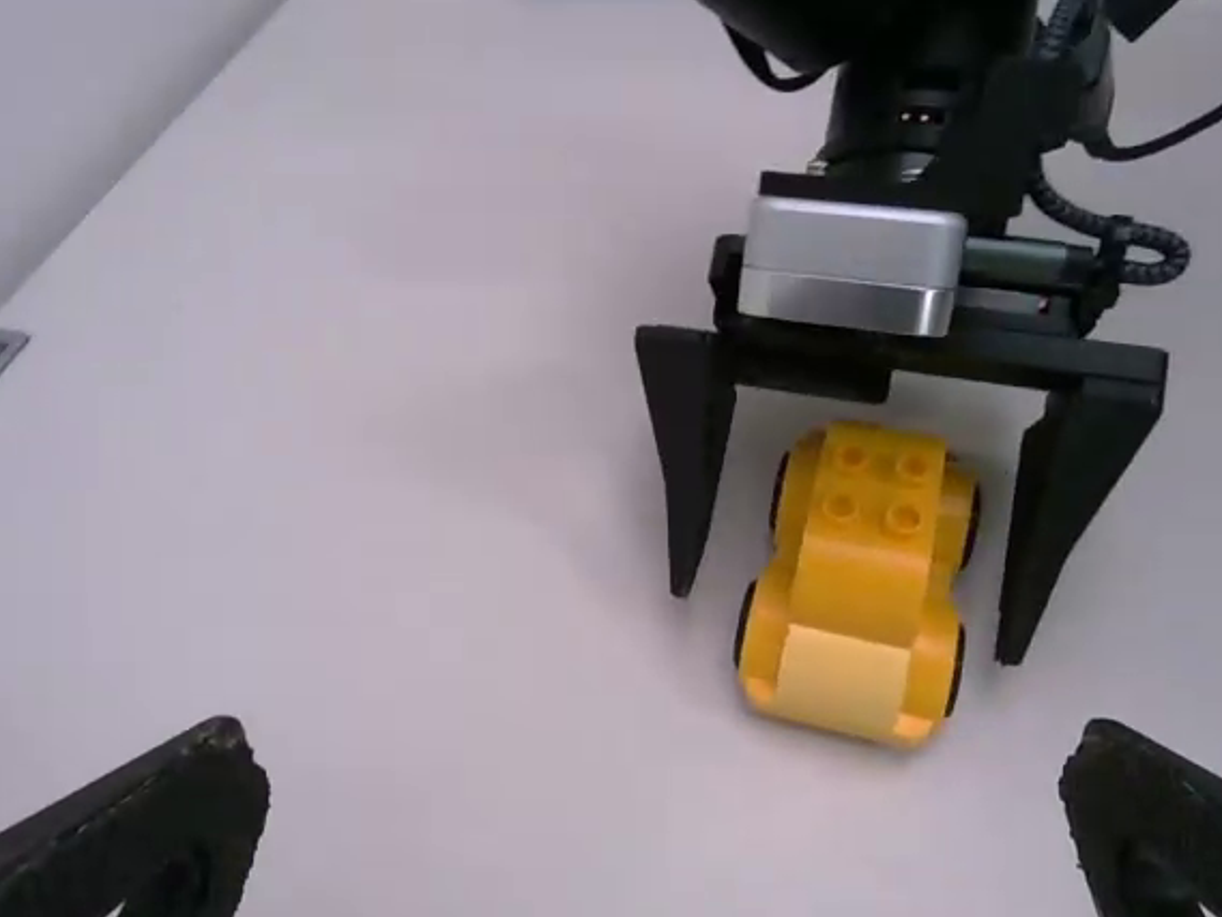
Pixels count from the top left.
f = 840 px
**What's the actual width across the car seen at [864, 583], in millimeters? No need to be exact.**
49

**How far does the car seen at [864, 583] extend at its longest, in millimeters? No need to be exact.**
84

